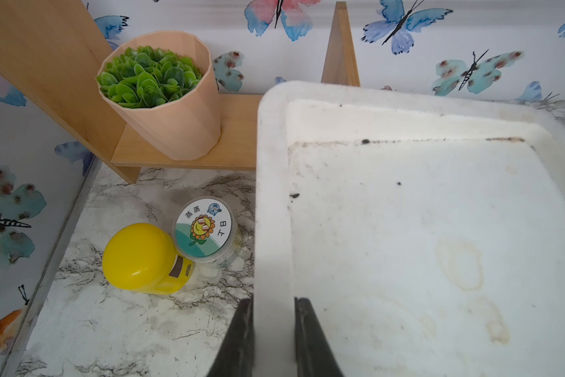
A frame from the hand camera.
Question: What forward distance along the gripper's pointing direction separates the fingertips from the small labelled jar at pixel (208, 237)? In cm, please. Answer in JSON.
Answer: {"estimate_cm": 16.2}

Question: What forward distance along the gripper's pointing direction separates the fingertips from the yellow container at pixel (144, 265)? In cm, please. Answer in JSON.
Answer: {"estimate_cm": 11.9}

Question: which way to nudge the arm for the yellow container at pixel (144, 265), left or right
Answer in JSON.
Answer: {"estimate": "left"}

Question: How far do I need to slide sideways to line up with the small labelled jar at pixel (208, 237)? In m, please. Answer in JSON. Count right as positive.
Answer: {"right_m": -0.080}

